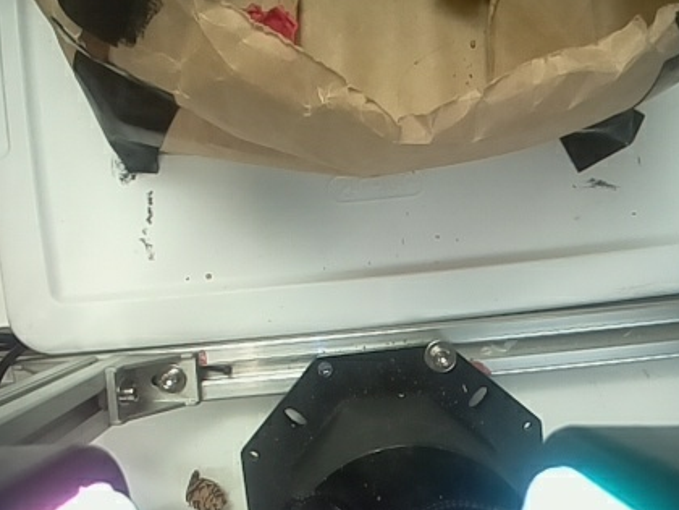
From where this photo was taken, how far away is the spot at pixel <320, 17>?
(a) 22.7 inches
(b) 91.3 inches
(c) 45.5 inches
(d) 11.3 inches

(d)

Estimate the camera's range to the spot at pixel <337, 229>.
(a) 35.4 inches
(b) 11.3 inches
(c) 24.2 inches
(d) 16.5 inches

(b)

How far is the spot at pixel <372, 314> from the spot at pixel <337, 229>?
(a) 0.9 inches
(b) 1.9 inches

(b)

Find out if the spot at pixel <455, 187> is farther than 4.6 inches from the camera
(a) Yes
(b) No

(a)

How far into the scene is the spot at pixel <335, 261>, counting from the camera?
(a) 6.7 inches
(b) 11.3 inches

(b)

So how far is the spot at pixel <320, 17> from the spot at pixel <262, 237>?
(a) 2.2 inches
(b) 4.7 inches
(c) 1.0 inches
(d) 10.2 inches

(b)

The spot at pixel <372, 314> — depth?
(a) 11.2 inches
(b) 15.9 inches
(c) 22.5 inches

(a)

